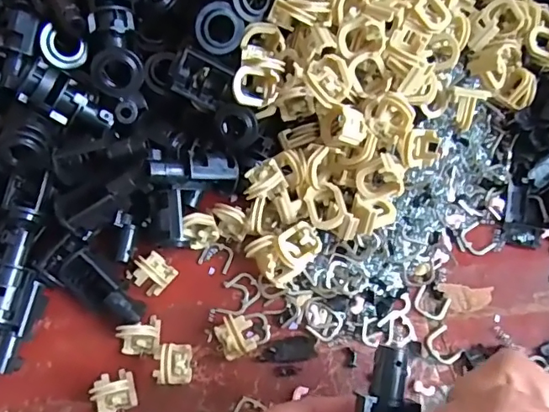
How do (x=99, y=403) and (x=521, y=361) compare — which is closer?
(x=521, y=361)

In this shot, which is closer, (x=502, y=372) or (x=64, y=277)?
(x=502, y=372)

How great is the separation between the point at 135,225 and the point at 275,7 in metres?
0.151

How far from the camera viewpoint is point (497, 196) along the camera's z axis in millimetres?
317

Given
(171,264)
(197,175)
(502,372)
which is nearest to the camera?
(502,372)

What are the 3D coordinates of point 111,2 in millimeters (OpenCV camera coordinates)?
(-91, -113, 286)

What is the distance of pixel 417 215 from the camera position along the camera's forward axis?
30.6 cm

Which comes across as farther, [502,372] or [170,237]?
[170,237]

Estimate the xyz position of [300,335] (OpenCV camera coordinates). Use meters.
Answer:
(0.015, 0.075, 0.297)

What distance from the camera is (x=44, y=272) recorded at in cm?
29.2

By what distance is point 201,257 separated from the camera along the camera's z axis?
12.39 inches

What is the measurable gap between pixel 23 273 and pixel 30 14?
0.146m

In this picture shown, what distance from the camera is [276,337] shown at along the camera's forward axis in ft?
0.978

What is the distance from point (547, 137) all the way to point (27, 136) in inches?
11.84

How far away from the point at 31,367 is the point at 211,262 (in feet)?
0.387

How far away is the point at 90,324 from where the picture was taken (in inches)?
11.89

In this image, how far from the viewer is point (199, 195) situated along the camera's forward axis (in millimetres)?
314

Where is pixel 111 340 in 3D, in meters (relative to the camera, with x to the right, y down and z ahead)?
(-0.094, 0.078, 0.298)

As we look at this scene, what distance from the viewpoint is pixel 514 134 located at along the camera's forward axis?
0.327 meters

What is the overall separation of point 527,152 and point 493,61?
0.059 m

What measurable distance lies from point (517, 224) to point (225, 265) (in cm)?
18.0

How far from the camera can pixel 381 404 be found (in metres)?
0.206

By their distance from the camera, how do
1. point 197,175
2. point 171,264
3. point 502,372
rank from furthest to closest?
point 171,264
point 197,175
point 502,372
